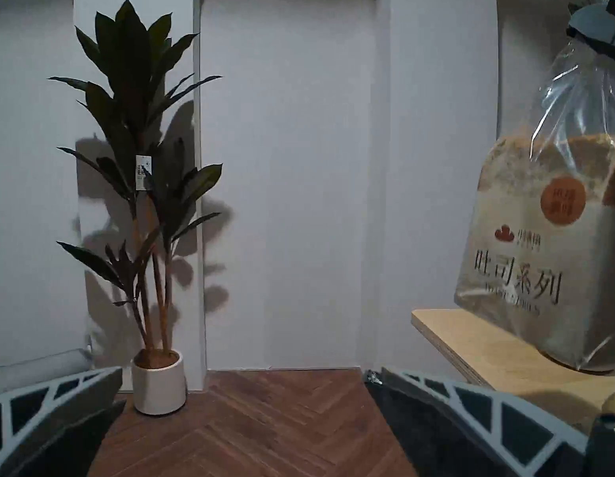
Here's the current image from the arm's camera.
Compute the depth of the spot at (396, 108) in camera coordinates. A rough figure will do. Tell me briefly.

The spot at (396, 108) sits 1.6 m from the camera.

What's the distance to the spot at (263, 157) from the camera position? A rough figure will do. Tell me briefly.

The z-distance from the camera to the spot at (263, 157) is 1.8 m.

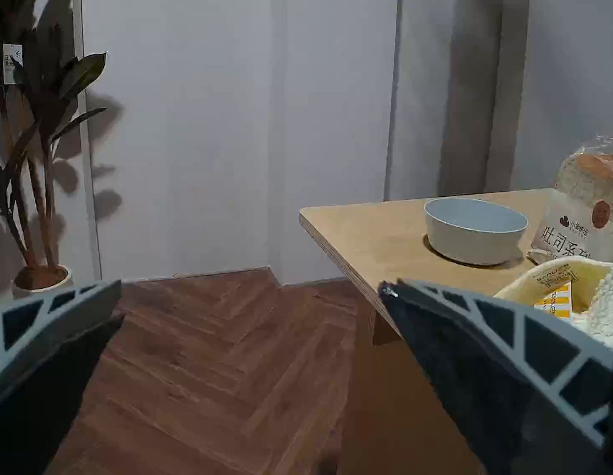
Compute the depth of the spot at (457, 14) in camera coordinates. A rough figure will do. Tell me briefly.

The spot at (457, 14) sits 1.9 m from the camera.

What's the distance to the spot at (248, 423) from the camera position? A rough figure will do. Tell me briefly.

The z-distance from the camera to the spot at (248, 423) is 1.2 m.

